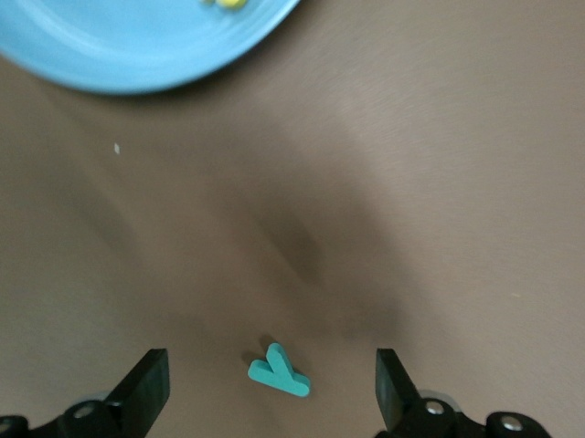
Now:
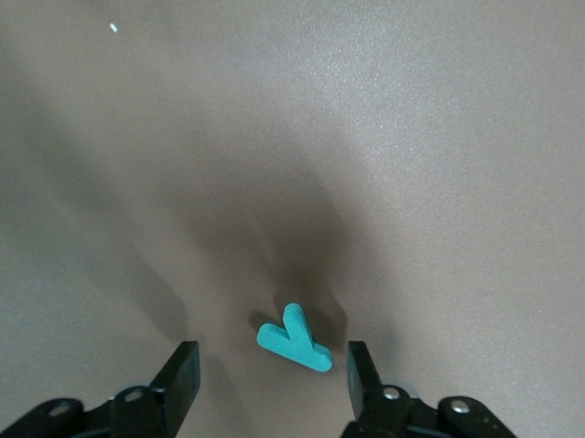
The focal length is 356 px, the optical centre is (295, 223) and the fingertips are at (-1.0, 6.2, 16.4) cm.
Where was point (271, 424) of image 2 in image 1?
out of view
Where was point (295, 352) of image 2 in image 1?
[278, 382]
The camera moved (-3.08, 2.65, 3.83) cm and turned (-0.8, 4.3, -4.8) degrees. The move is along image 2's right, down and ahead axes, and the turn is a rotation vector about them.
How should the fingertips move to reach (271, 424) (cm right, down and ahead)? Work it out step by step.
Match in image 1: out of view, so can't triangulate
Depth by eye ≈ 17.0 cm
Right of the camera ≈ -1.2 cm
Down from the camera ≈ 9.8 cm
From the fingertips = (right, down, depth) - fingertips = (-1.2, 9.8, 17.0) - (-1.0, 6.2, 16.4) = (-0.2, 3.6, 0.6) cm
If I closed now, would that point be between the fingertips? no
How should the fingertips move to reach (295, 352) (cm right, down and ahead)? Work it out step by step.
Match in image 1: (278, 382)
Lens distortion: small
Without the rotation = (278, 382) rotated by (0.8, -4.3, 4.8) degrees = (238, 374)
Shift in x = 238 - 295 = -57 px
Pixels from centre = 238 - 295 = -57 px
Depth = (focal length · move right - pixels from centre · move ahead) / shift = (356 · (-3.08) - (-57) · 3.83) / (-57) = (-1096.48 - (-218.31)) / (-57) = -878.17 / (-57) = 15.4 cm
Right of the camera = (x - centre x) · depth / focal length = (295 - 295) · 15.4 / 356 = 0.0 cm
Down from the camera = (y - centre y) · depth / focal length = (352 - 223) · 15.4 / 356 = 5.6 cm
From the fingertips = (right, down, depth) - fingertips = (0.0, 5.6, 15.4) - (-1.0, 6.2, 16.4) = (1.0, -0.6, -1.0) cm
If I closed now, would that point be between the fingertips? yes
